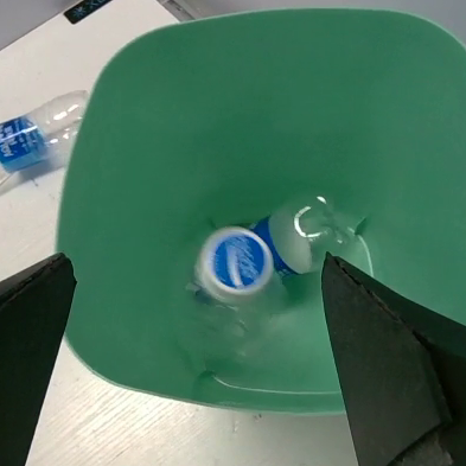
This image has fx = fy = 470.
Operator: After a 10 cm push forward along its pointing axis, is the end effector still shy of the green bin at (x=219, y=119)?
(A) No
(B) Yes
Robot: B
